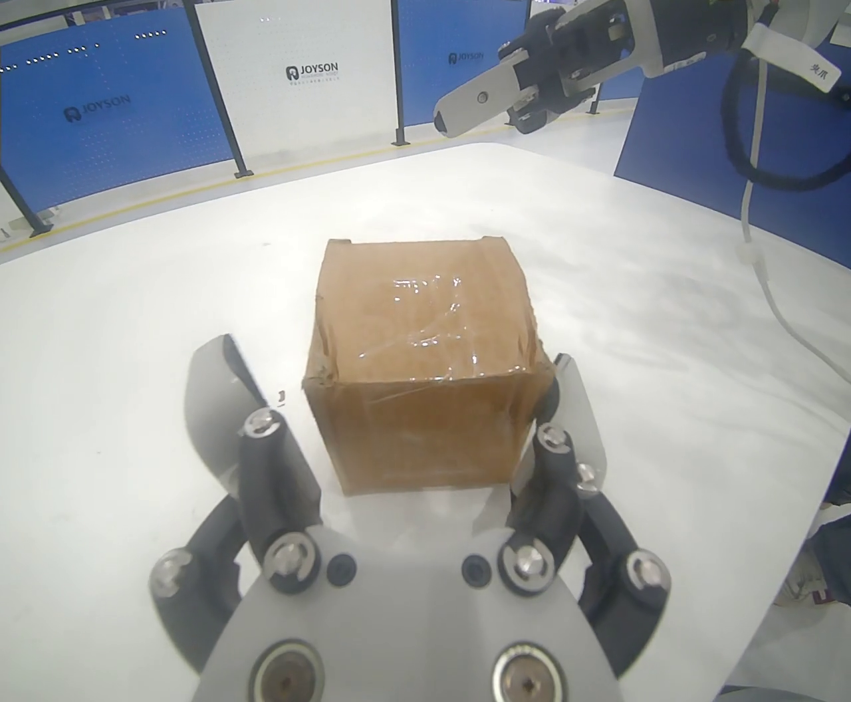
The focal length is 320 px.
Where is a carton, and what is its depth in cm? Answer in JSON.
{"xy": [419, 360], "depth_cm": 9.6}
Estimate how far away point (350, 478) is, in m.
0.131
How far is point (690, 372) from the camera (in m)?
0.191
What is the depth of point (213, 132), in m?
2.360
